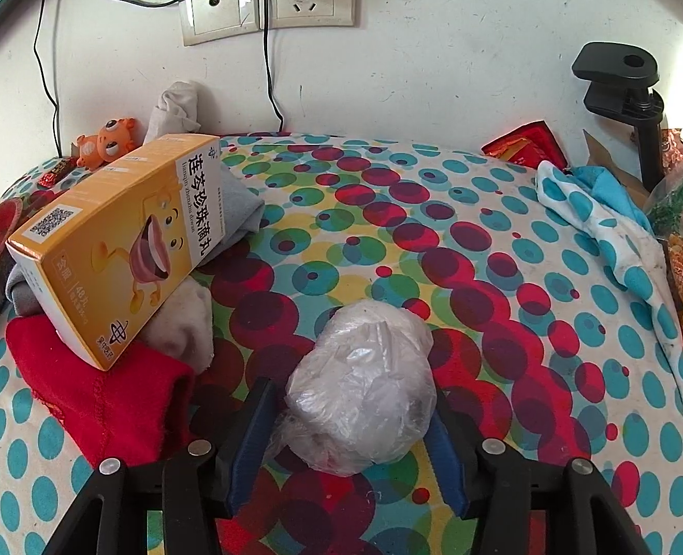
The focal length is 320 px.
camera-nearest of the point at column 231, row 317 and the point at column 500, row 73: The point at column 231, row 317
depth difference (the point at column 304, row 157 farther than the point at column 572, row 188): 3 inches
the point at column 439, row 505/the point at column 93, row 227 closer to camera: The point at column 93, row 227
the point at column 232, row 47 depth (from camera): 9 inches
